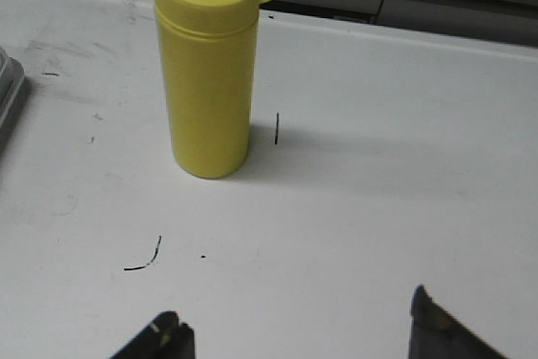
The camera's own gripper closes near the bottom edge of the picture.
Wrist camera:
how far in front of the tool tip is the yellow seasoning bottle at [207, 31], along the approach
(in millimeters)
190 millimeters

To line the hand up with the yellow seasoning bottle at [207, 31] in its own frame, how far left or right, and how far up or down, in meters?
0.05 meters left and 0.07 meters up

